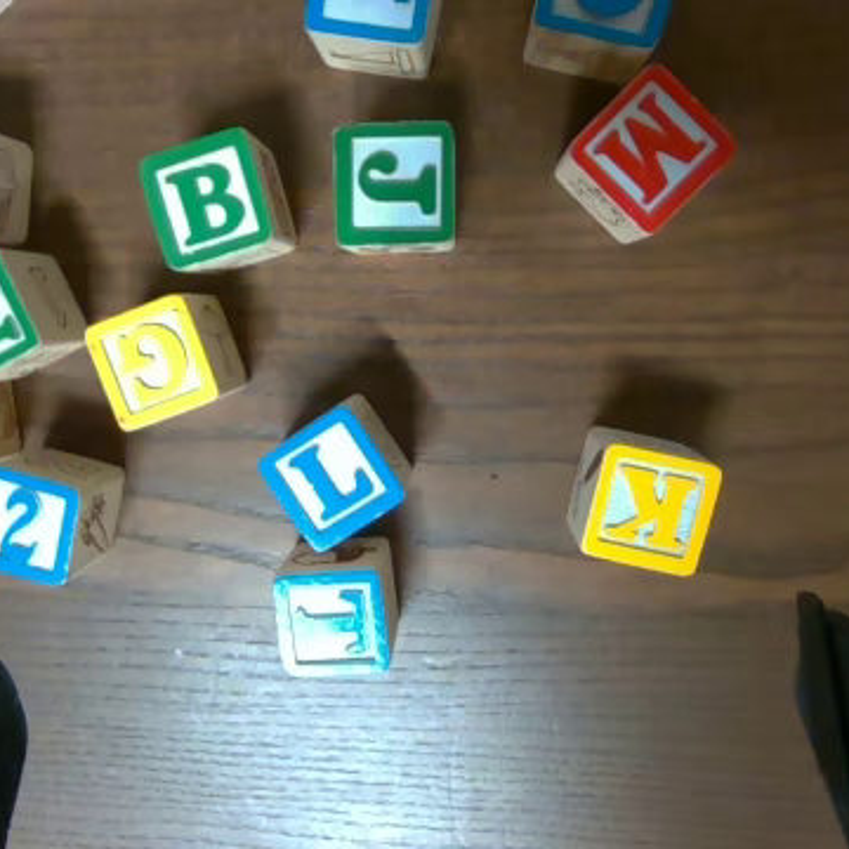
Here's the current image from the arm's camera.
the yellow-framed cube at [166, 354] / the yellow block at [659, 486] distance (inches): 5.2
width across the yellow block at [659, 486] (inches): 1.2
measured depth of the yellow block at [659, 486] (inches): 7.7
